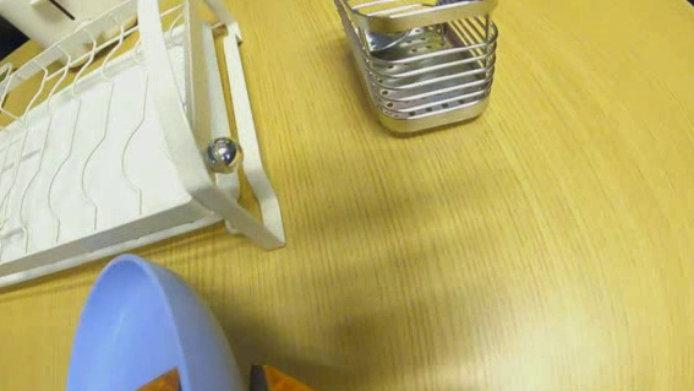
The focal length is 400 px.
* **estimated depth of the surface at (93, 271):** 227mm
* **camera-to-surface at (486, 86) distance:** 200mm
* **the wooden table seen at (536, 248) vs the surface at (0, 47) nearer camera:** The wooden table seen at (536, 248)
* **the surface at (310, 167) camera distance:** 238mm
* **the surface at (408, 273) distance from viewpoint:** 193mm
